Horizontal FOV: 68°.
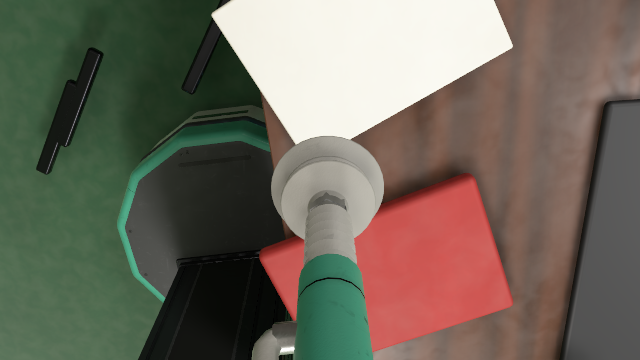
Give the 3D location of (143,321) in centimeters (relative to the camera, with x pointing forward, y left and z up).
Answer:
(156.8, 57.8, -46.4)

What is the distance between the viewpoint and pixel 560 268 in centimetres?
58.7

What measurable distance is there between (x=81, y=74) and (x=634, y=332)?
46.97 inches

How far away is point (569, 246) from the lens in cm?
57.4

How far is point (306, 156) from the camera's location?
0.18 m

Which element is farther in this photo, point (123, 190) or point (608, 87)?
point (123, 190)

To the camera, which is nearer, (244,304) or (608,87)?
(608,87)

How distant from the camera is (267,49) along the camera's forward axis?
47.1 cm

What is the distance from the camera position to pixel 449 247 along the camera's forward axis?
547mm

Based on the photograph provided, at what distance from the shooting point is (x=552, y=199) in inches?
21.60

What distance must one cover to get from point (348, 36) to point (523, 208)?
11.15 inches

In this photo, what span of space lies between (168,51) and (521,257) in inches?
39.27

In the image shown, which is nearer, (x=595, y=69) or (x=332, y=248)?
(x=332, y=248)

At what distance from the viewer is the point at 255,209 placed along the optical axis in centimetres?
113.0

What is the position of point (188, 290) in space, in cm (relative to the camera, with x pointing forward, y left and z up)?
(107.1, 29.4, -24.7)

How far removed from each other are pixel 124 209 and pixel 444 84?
2.905 ft

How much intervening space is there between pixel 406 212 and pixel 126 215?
0.82m

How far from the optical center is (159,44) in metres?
1.22

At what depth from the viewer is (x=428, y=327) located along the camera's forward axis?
23.32 inches

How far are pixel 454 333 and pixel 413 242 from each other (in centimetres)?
16.8

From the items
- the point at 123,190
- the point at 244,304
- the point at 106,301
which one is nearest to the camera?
the point at 244,304

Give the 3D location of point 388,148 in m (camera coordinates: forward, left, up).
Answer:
(0.521, -0.075, 0.034)

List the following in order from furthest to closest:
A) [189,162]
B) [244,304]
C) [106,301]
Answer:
[106,301]
[189,162]
[244,304]
